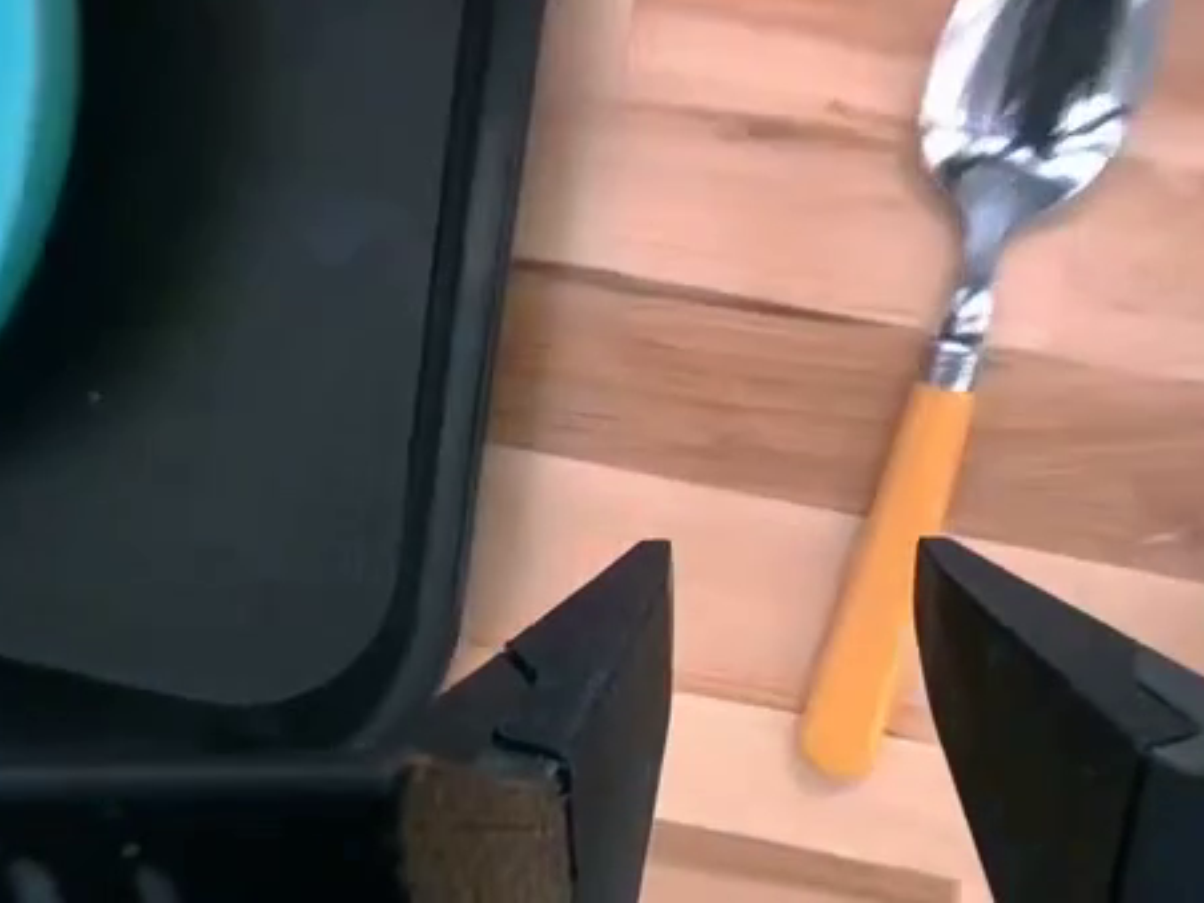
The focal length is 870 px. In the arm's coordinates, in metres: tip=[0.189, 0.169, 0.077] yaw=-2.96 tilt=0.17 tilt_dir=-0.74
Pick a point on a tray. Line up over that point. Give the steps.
Tray: at (163, 520)
Where the gripper would land: (810, 420)
Error right in the image ≈ -0.155 m
Error up in the image ≈ -0.028 m
Image right, in the arm's axes = (cos(yaw), sin(yaw)) = (cos(-2.96), sin(-2.96)) = (-0.984, -0.181)
Image up, in the arm's axes = (-sin(yaw), cos(yaw)) = (0.181, -0.984)
Move = error right × image right + error up × image up = -0.155 × (-0.984, -0.181) + (-0.028) × (0.181, -0.984) = (0.147, 0.056) m
Goal = tip + move = (0.189, 0.169) + (0.147, 0.056) = (0.336, 0.225) m
Distance to move = √(0.147² + 0.056²) = 0.157 m
Lined up already (within 0.02 m)? 0.157 ≥ 0.02, so no
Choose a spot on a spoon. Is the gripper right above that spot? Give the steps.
Spoon: at (1045, 49)
Where the gripper would land: (810, 420)
Error right in the image ≈ 0.044 m
Error up in the image ≈ 0.077 m
Image right, in the arm's axes = (cos(yaw), sin(yaw)) = (cos(-2.96), sin(-2.96)) = (-0.984, -0.181)
Image up, in the arm's axes = (-sin(yaw), cos(yaw)) = (0.181, -0.984)
Move = error right × image right + error up × image up = 0.044 × (-0.984, -0.181) + 0.077 × (0.181, -0.984) = (-0.029, -0.084) m
Goal = tip + move = (0.189, 0.169) + (-0.029, -0.084) = (0.160, 0.085) m
Distance to move = √((-0.029)² + (-0.084)²) = 0.089 m
Lined up (within 0.02 m)? 0.089 ≥ 0.02, so no
